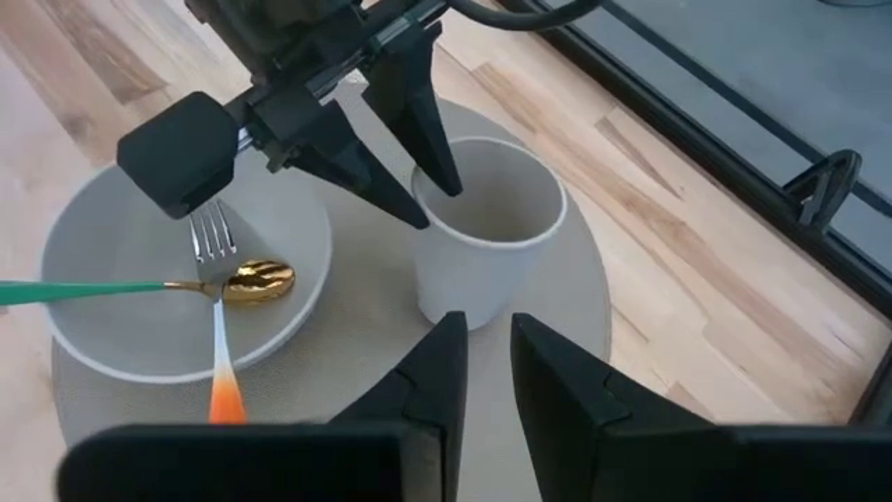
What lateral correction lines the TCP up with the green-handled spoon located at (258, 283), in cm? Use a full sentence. To line the gripper up with the green-handled spoon located at (258, 283), it needs to move 13.3 cm left.
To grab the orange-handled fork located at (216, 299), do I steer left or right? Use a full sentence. Relative to my fingers, the orange-handled fork located at (216, 299) is on my left.
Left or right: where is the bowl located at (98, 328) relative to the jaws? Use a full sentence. From the hand's current position, the bowl located at (98, 328) is to the left.
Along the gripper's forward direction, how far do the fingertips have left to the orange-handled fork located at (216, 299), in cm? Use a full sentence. The forward distance from the fingertips along the approach axis to the orange-handled fork located at (216, 299) is 16.1 cm.
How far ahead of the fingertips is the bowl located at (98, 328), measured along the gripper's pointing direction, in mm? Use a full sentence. The approach-axis offset between the TCP and the bowl located at (98, 328) is 117 mm.
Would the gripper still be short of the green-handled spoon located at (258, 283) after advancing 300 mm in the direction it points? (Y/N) N
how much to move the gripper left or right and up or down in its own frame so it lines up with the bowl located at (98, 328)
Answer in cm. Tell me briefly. Go 20.1 cm left and 6.7 cm down.
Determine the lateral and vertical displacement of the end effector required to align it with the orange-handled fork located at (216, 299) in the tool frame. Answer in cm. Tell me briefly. Move 15.8 cm left and 7.1 cm down.
